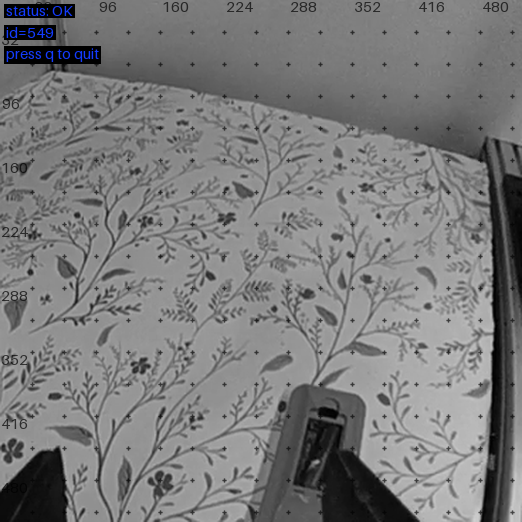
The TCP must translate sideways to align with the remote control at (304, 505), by 0.057 m to the right.
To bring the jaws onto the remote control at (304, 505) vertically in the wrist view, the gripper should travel 0.140 m down.
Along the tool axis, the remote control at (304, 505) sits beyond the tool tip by 0.076 m.
